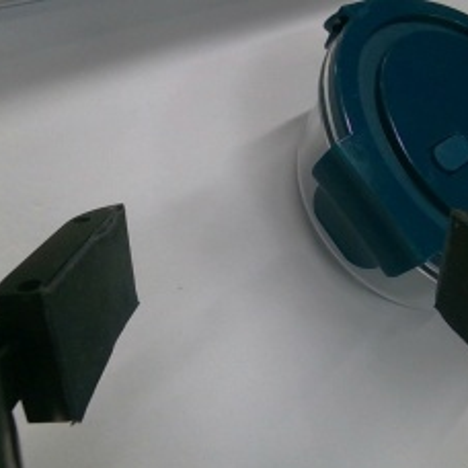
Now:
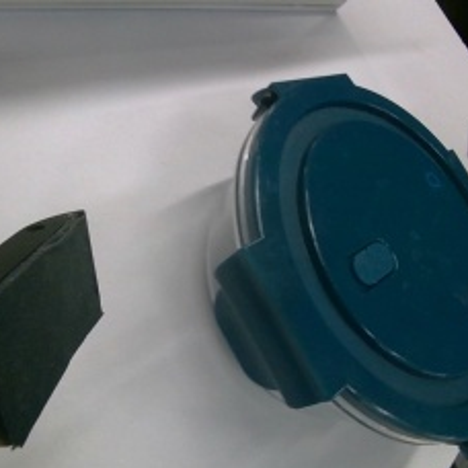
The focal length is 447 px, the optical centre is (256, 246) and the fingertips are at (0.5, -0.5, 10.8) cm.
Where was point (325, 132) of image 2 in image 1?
[396, 44]
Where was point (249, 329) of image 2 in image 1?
[347, 215]
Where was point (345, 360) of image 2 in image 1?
[435, 231]
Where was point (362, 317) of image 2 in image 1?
[446, 196]
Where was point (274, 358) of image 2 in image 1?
[371, 235]
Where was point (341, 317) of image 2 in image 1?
[427, 198]
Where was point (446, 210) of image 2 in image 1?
out of view
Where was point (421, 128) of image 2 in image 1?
out of view
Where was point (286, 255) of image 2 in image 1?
[373, 148]
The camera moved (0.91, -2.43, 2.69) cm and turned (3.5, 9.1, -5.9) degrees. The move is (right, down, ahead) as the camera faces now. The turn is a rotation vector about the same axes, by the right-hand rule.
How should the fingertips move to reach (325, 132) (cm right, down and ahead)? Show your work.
Same point in image 1: (396, 44)
Lens distortion: small
Corrected for the turn = (396, 44) rotated by (-3.5, -9.1, 5.9) degrees = (336, 94)
Shift in y = 94 − 132 = -38 px
Pixels from centre = 94 − 246 = -152 px
Depth = (focal length × move down − pixels from centre × move ahead) / shift = (447 × (-2.43) − (-152) × 2.69) / (-38) = (-1086.21 − (-408.88)) / (-38) = -677.33 / (-38) = 17.8 cm
Right of the camera = (x − centre x) × depth / focal length = (325 − 256) × 17.8 / 447 = 2.7 cm
Down from the camera = (y − centre y) × depth / focal length = (132 − 246) × 17.8 / 447 = -4.5 cm
Offset = (right, down, depth) − fingertips = (2.7, -4.5, 17.8) − (0.5, -0.5, 10.8) = (2.2, -4.0, 7.0) cm
Between the fingers? no
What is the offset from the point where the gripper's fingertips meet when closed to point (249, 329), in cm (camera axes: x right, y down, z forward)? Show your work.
Same point in image 1: (347, 215)
Lens distortion: small
Corrected for the turn = (347, 215) rotated by (-3.5, -9.1, 5.9) degrees = (276, 248)
Shift in y = 248 − 329 = -81 px
Pixels from centre = 248 − 246 = 2 px
Depth = (focal length × move down − pixels from centre × move ahead) / shift = (447 × (-2.43) − 2 × 2.69) / (-81) = (-1086.21 − 5.38) / (-81) = -1091.59 / (-81) = 13.5 cm
Right of the camera = (x − centre x) × depth / focal length = (249 − 256) × 13.5 / 447 = -0.2 cm
Down from the camera = (y − centre y) × depth / focal length = (329 − 246) × 13.5 / 447 = 2.5 cm
Offset = (right, down, depth) − fingertips = (-0.2, 2.5, 13.5) − (0.5, -0.5, 10.8) = (-0.7, 3.0, 2.7) cm
Between the fingers? no
